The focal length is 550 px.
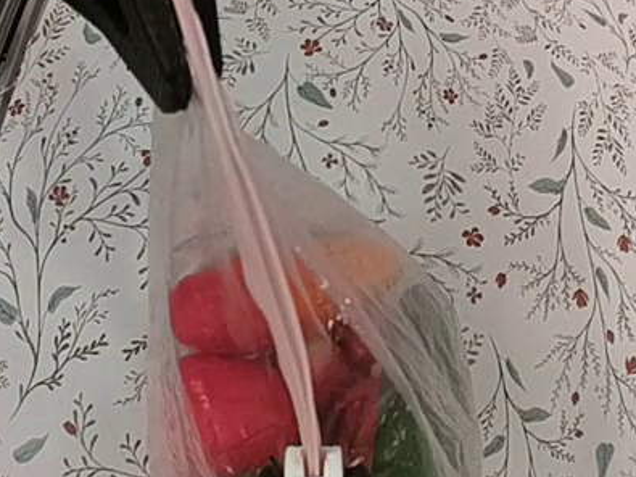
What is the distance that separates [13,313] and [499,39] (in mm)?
479

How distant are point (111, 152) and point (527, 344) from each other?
1.125ft

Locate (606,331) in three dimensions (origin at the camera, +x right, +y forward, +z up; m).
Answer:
(0.233, 0.399, -0.077)

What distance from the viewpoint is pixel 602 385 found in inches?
15.11

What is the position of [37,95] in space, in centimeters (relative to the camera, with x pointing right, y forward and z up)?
(-22.8, 39.5, 11.3)

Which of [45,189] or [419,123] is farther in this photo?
[419,123]

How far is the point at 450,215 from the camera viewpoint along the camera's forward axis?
413 mm

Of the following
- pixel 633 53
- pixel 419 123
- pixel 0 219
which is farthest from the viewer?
pixel 633 53

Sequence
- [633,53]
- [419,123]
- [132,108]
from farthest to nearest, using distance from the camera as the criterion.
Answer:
[633,53] > [419,123] > [132,108]

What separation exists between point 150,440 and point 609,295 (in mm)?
368

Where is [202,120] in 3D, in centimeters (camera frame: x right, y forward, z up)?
(-2.1, 9.6, 2.1)

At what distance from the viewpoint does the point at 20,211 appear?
0.363 meters

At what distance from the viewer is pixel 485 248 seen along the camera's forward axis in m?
0.408

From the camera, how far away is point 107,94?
1.326ft

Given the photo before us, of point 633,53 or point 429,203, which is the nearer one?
point 429,203

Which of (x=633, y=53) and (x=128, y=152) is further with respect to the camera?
(x=633, y=53)

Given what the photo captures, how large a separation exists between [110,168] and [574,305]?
0.373m

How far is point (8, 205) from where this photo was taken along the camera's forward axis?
363 millimetres

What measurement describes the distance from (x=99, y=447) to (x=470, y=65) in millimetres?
431

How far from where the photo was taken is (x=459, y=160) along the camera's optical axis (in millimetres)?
430

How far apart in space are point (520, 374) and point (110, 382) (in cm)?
28.8

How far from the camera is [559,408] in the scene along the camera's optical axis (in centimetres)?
37.3

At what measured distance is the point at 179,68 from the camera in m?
0.088
